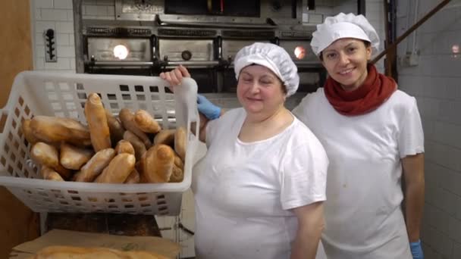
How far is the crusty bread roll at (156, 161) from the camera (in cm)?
90.7
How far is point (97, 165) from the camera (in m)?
0.950
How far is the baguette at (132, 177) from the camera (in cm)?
94.2
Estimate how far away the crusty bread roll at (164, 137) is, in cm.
106.2
